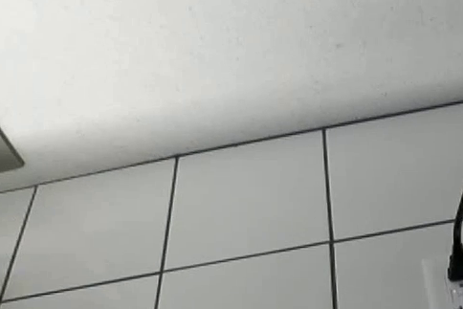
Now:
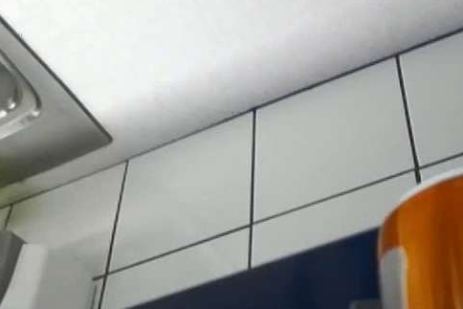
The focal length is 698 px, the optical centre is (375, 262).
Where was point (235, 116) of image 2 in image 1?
[157, 160]
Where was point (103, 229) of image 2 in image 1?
[1, 254]
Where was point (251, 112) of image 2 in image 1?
[173, 158]
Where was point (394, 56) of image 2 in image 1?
[321, 130]
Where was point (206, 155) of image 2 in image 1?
[121, 195]
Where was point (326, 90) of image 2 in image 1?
[252, 150]
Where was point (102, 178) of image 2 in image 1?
[6, 200]
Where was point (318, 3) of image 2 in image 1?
[256, 70]
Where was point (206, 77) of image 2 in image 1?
[133, 119]
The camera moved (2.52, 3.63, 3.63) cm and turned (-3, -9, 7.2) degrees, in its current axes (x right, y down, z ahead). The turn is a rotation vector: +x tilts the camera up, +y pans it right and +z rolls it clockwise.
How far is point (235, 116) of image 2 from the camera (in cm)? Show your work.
Match in image 1: (157, 160)
Lens distortion: small
Corrected for the turn = (157, 160) rotated by (3, 9, -7.2) degrees = (258, 148)
Shift in y = 148 − 116 = 32 px
Pixels from centre = 148 − 262 = -114 px
Depth = (focal length × move down − pixels from centre × move ahead) / shift = (698 × 3.63 − (-114) × 3.63) / 32 = (2533.74 − (-413.82)) / 32 = 2947.56 / 32 = 92.1 cm
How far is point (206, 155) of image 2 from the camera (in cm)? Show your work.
Match in image 1: (121, 195)
Lens distortion: small
Corrected for the turn = (121, 195) rotated by (3, 9, -7.2) degrees = (230, 186)
Shift in y = 186 − 155 = 31 px
Pixels from centre = 186 − 262 = -76 px
Depth = (focal length × move down − pixels from centre × move ahead) / shift = (698 × 3.63 − (-76) × 3.63) / 31 = (2533.74 − (-275.88)) / 31 = 2809.62 / 31 = 90.6 cm
